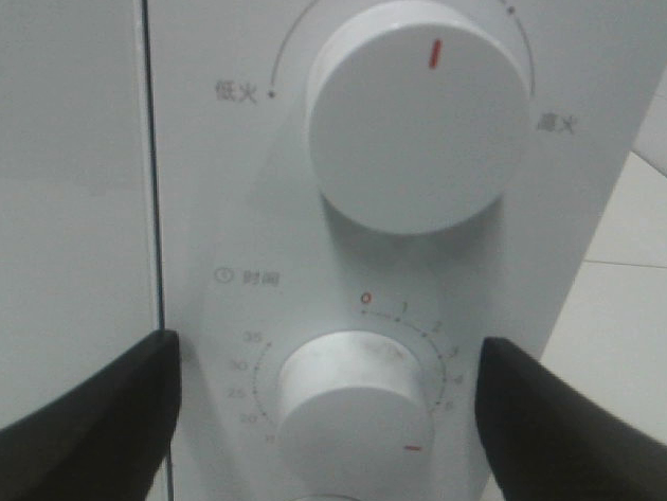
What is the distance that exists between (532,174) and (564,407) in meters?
0.045

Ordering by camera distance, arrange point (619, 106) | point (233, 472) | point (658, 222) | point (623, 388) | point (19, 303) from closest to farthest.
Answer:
point (619, 106), point (19, 303), point (233, 472), point (623, 388), point (658, 222)

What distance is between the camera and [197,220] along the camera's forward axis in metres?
0.113

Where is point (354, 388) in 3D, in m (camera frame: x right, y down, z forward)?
(0.004, 0.029, 0.114)

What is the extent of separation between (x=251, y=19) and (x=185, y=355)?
8.0 centimetres

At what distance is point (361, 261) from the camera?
11.7 cm

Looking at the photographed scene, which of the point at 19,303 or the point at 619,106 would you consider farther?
the point at 19,303

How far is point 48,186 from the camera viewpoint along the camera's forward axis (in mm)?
109

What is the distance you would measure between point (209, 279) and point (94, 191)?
0.099 feet

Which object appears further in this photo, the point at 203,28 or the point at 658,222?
the point at 658,222

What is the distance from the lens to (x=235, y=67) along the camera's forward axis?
0.097m

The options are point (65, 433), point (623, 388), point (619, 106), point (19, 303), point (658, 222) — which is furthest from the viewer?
point (658, 222)

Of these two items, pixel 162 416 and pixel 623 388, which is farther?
pixel 623 388

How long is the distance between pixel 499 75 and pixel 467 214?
0.081 feet

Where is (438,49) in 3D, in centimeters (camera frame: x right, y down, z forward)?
(1.6, -3.1, 8.1)

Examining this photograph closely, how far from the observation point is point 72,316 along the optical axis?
0.126m

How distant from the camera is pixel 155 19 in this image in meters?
0.093

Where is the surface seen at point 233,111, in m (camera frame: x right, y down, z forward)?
(-0.019, -0.027, 0.101)

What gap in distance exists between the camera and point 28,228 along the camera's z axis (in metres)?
0.114

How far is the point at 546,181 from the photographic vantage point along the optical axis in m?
0.110

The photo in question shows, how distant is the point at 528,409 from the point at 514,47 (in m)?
0.067

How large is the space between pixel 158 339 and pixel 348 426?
4.6cm

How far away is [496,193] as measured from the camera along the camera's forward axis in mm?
94
